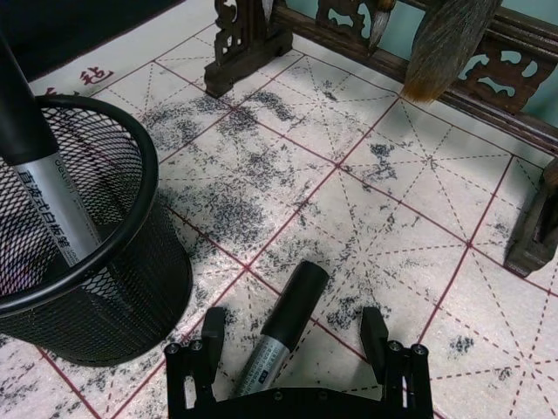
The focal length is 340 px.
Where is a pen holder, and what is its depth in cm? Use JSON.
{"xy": [99, 312], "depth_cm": 12.4}
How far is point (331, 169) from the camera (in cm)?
24.5
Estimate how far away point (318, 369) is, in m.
0.174
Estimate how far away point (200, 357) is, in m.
0.132
